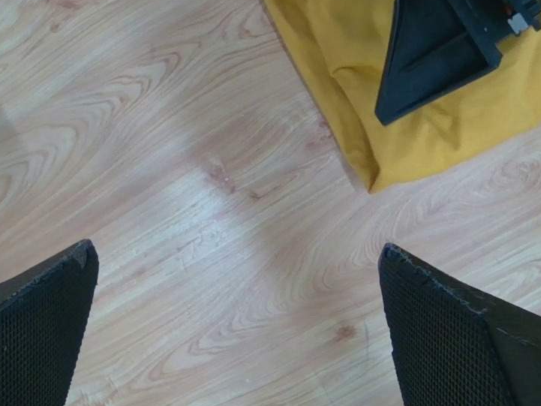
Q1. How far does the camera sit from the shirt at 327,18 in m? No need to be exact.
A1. 0.36 m

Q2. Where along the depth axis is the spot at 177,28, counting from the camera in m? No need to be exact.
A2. 0.37 m

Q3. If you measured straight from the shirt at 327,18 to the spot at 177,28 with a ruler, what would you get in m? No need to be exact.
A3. 0.11 m

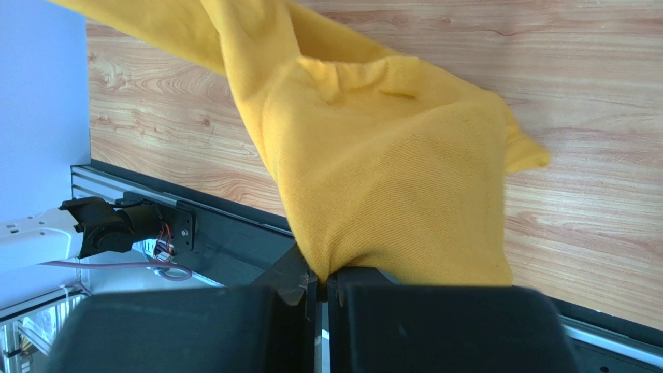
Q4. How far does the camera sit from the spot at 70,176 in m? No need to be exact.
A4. 0.76 m

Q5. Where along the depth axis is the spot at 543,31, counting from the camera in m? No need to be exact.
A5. 0.31 m

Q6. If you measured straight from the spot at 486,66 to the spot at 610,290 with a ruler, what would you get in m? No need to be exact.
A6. 0.24 m

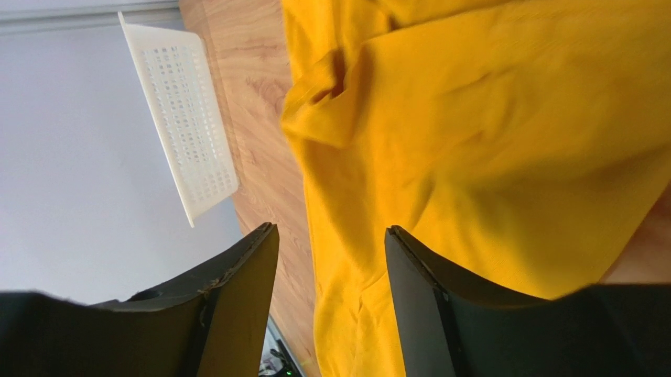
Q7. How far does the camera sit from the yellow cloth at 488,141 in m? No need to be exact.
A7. 0.14 m

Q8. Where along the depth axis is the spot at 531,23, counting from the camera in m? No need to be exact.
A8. 0.11 m

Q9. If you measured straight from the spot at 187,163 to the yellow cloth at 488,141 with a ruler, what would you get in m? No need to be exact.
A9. 0.51 m

